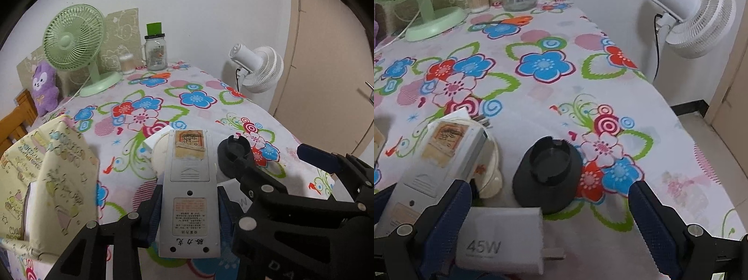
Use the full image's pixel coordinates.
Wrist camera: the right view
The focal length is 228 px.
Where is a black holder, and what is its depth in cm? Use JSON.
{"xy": [548, 174], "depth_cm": 18.2}
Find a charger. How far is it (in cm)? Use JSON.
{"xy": [501, 242], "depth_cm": 12.8}
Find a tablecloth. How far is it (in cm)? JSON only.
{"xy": [548, 98], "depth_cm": 25.9}
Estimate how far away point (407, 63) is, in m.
0.365
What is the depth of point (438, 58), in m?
0.360
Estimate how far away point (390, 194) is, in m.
0.122
